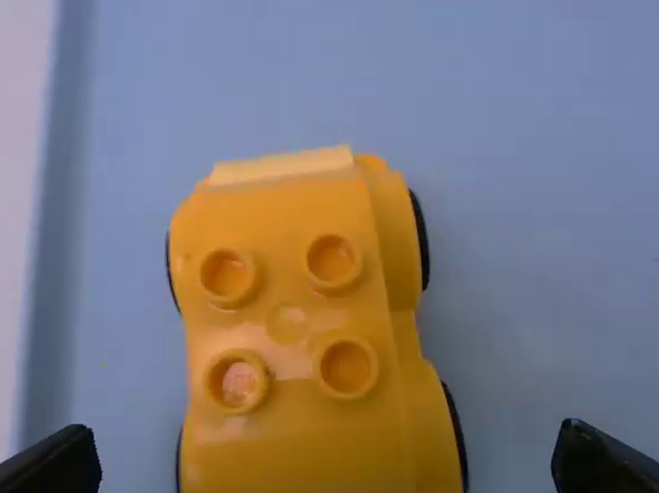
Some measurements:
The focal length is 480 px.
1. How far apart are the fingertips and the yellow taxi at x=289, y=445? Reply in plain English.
The gap from the gripper tips to the yellow taxi at x=289, y=445 is around 2.2 centimetres.
